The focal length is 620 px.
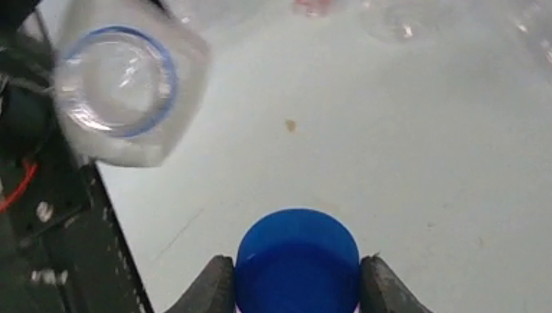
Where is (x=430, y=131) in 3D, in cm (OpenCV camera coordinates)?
(12.0, -1.9, 48.0)

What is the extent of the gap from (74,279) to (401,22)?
34.4cm

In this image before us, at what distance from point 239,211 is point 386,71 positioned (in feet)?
0.543

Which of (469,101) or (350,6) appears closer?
(469,101)

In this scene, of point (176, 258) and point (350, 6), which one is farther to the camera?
point (350, 6)

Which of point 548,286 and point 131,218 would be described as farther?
point 131,218

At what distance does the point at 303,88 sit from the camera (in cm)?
52.6

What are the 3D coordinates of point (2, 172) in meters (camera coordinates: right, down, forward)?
(-0.247, 0.015, 0.569)

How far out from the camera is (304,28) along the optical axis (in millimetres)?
550

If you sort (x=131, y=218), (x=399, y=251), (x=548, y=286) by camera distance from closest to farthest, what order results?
(x=548, y=286) → (x=399, y=251) → (x=131, y=218)

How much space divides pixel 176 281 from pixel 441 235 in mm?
209

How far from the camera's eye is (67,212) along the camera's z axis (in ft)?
1.760

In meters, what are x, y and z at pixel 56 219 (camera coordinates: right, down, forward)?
(-0.187, 0.055, 0.537)

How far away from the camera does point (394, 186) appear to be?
0.470 meters

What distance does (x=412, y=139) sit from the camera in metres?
0.482

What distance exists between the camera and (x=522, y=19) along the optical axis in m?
0.447

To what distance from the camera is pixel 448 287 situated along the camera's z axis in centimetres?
43.0

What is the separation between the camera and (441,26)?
51.1 cm

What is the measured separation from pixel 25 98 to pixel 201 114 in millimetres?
151

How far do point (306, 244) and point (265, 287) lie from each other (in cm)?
1.4

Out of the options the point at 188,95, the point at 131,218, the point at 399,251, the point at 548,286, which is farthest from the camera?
the point at 131,218

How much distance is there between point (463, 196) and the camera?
452 mm

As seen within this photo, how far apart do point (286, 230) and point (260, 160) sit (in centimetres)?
37.6
